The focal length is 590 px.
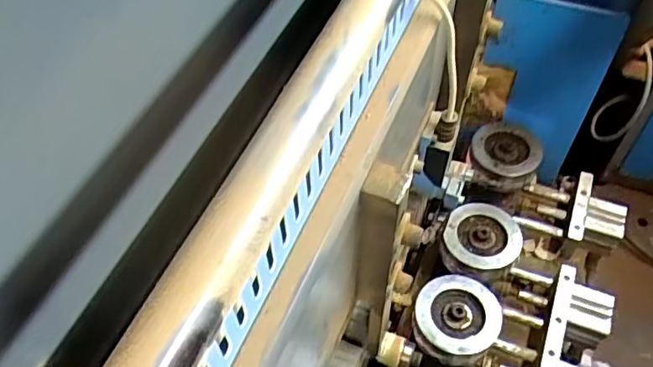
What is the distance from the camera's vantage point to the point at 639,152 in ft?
2.669

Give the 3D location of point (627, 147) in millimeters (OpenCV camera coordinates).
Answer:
(437, -53, 853)

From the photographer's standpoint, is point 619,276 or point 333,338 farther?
point 619,276

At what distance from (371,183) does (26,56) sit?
227 mm

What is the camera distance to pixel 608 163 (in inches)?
34.21

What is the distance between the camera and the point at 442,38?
398mm

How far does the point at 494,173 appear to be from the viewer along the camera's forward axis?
605 mm

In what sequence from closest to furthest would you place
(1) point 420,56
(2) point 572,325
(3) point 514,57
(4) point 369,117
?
1. (4) point 369,117
2. (1) point 420,56
3. (2) point 572,325
4. (3) point 514,57

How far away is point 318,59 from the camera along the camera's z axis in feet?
0.578

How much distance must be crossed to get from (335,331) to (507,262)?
23.1 cm

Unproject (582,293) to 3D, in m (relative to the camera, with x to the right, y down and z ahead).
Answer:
(0.254, 0.110, 0.584)

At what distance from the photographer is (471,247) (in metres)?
0.546

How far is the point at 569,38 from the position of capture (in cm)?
62.4

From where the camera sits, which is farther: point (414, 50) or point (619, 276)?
point (619, 276)

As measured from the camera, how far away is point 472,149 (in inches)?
24.58

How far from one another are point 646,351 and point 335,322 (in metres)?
0.554

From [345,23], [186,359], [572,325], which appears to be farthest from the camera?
[572,325]

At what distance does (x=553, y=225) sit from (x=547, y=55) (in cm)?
18.6

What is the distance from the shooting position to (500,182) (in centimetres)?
60.7

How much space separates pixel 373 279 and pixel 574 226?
33.9 cm

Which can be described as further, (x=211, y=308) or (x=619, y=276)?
(x=619, y=276)

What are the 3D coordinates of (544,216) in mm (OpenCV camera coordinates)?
(246, 38, 664)

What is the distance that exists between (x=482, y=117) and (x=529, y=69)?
0.084 m
